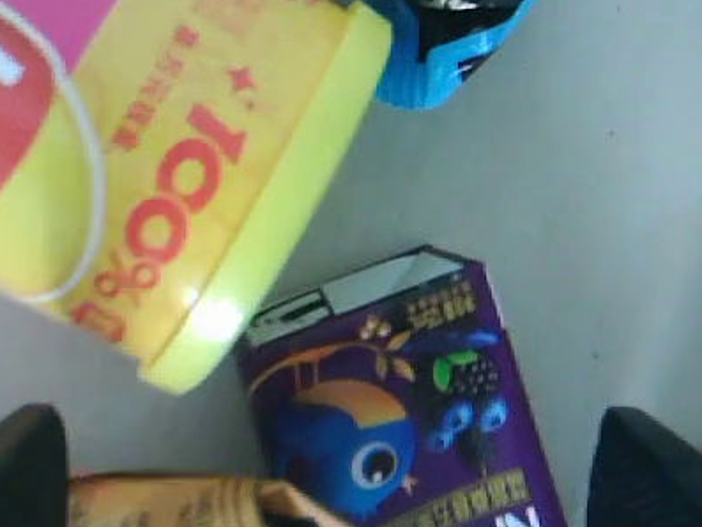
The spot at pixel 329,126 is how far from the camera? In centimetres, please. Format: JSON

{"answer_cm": 12}

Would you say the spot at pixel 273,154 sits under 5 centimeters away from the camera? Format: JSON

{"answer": false}

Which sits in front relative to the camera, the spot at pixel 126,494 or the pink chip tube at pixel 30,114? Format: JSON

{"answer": "pink chip tube at pixel 30,114"}

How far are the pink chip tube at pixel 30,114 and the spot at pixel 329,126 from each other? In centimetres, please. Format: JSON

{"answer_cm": 4}

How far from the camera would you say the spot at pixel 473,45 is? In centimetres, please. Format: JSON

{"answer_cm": 15}

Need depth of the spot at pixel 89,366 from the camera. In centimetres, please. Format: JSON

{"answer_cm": 18}

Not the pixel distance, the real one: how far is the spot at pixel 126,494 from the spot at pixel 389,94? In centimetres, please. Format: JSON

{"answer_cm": 8}

